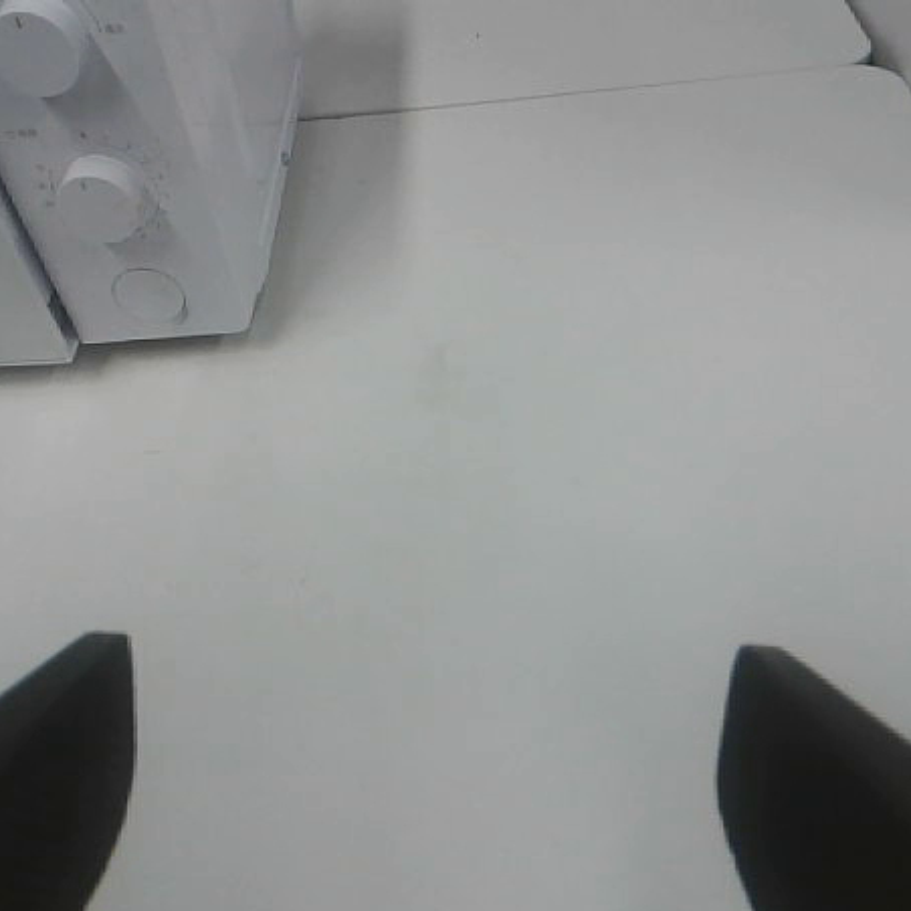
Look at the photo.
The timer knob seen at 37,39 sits 15in from the gripper's fingertips.
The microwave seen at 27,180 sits 17in from the gripper's fingertips.
